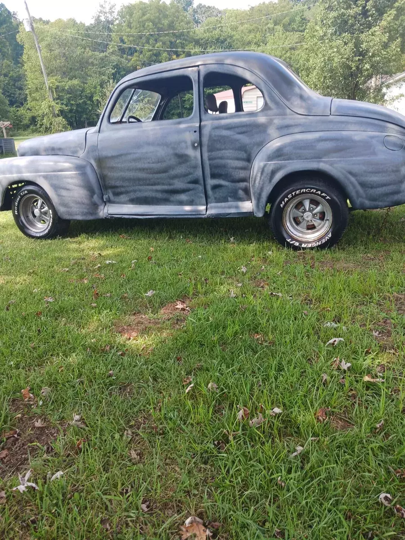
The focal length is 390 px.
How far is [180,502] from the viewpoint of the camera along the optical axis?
1.68m

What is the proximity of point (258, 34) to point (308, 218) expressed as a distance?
82.3 meters

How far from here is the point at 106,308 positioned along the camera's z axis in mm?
3332

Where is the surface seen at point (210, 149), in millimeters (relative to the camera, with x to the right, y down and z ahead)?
(90, -1382, 4469)

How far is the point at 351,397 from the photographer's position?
2182 millimetres

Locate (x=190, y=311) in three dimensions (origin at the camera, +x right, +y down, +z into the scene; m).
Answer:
(-0.10, 0.34, 3.21)

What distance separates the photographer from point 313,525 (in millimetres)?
1532

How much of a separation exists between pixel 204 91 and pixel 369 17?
103ft

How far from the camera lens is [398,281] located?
344 cm

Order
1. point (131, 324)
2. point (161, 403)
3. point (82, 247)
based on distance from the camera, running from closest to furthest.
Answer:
point (161, 403) → point (131, 324) → point (82, 247)

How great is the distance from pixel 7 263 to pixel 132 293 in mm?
1951

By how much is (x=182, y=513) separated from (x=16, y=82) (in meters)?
70.9

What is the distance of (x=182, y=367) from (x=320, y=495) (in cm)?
110

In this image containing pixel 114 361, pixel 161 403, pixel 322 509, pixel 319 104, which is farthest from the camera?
pixel 319 104

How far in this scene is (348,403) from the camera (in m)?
2.12

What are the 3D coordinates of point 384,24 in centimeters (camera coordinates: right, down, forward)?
(1240, -1679, 2667)

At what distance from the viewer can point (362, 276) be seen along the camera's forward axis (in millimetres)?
3590

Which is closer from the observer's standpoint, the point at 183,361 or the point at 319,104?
the point at 183,361

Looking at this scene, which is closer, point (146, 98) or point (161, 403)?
point (161, 403)

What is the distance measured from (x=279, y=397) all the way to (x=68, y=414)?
1190mm

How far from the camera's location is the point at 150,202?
194 inches

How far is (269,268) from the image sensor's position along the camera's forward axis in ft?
12.8

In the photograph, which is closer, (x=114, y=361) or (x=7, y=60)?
(x=114, y=361)
